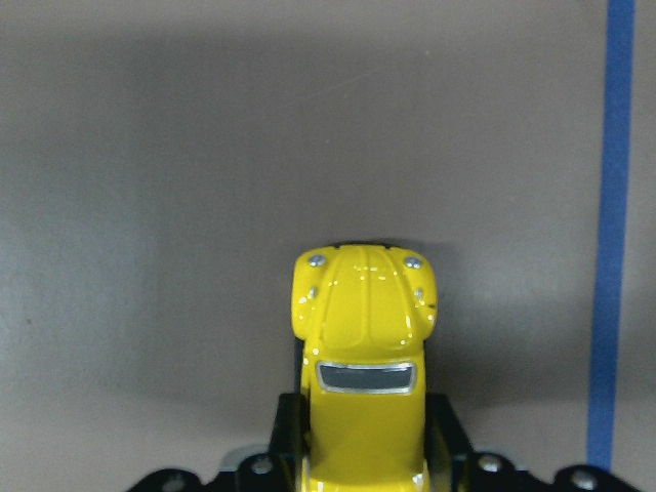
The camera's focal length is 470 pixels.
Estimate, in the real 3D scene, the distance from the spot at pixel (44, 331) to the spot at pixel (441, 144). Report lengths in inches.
6.3

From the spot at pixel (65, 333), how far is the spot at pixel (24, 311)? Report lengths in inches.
0.7

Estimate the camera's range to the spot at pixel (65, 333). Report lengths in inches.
6.8

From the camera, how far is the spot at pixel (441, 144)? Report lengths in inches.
6.7

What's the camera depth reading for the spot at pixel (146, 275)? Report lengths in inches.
6.8

